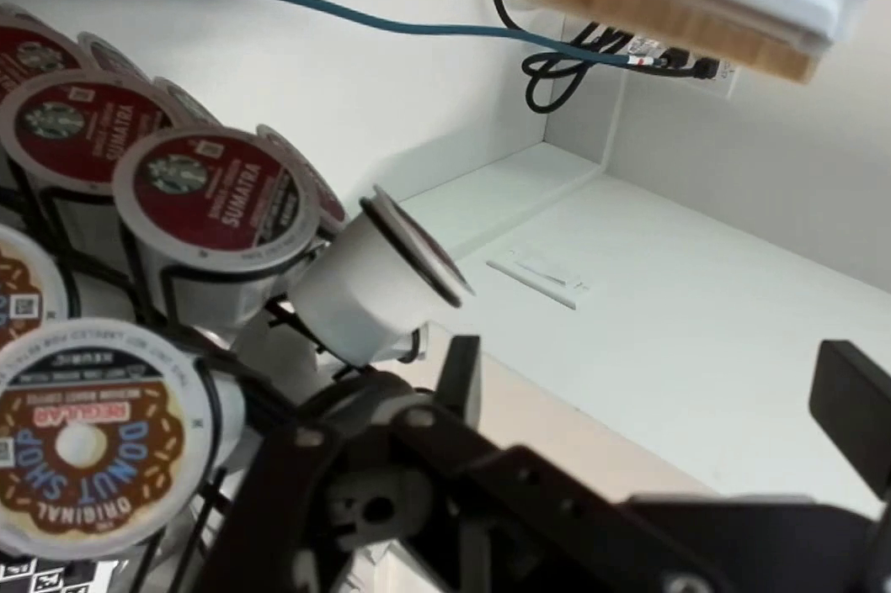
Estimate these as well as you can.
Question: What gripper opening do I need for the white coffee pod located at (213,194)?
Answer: Maybe 50 millimetres.

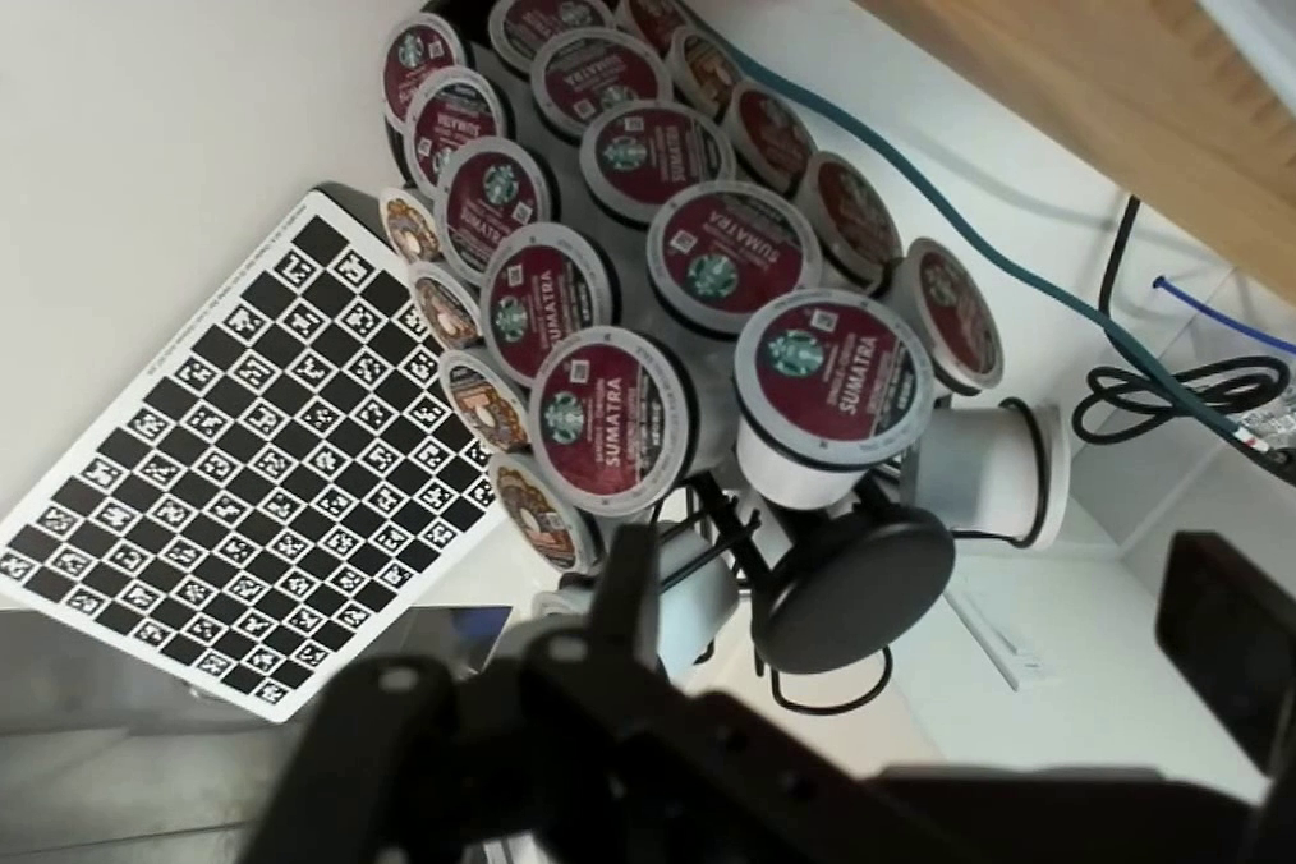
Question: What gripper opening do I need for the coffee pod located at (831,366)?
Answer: Maybe 48 millimetres.

